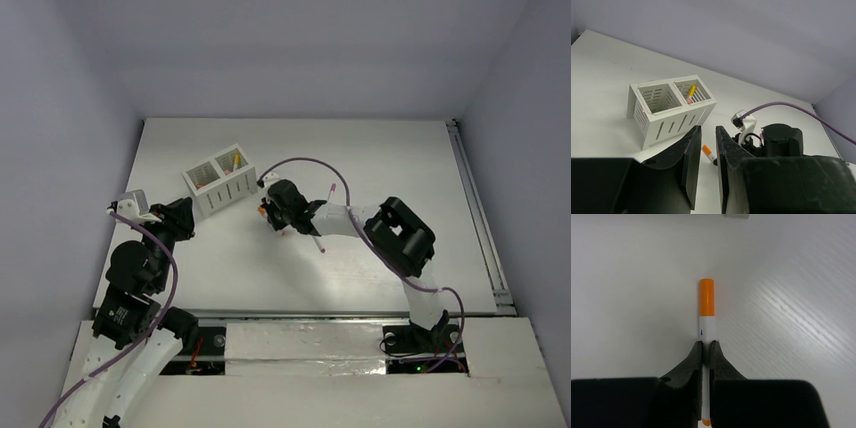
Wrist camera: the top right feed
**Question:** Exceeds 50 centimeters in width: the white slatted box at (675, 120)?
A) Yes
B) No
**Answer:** B) No

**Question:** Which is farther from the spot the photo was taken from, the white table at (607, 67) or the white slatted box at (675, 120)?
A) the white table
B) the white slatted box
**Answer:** A) the white table

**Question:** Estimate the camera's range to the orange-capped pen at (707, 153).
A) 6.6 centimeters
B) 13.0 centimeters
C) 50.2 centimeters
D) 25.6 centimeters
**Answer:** C) 50.2 centimeters

